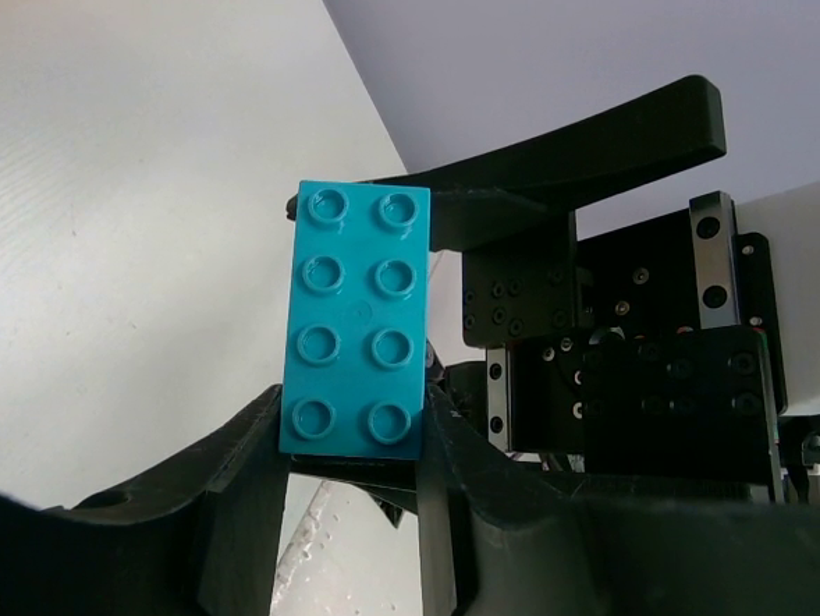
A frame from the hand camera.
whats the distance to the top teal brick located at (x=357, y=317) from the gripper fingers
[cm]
The fingertips are 3.1cm from the top teal brick located at (x=357, y=317).
